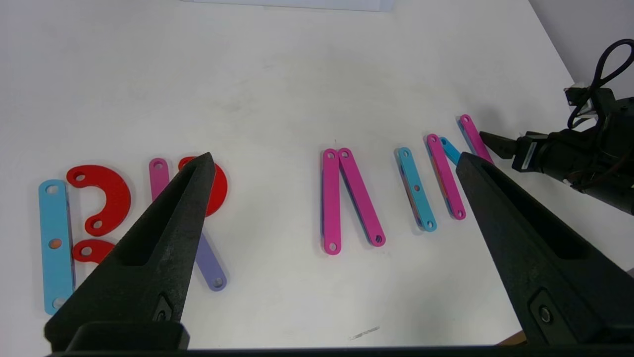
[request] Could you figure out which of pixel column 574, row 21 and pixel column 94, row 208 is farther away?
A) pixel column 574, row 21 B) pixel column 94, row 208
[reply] A)
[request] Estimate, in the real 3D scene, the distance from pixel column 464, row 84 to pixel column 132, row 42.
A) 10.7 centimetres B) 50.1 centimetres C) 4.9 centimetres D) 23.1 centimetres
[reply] B)
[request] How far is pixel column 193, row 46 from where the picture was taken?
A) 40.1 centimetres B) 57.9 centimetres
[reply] A)
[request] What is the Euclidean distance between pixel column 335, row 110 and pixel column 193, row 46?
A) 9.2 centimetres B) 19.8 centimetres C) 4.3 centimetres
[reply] B)
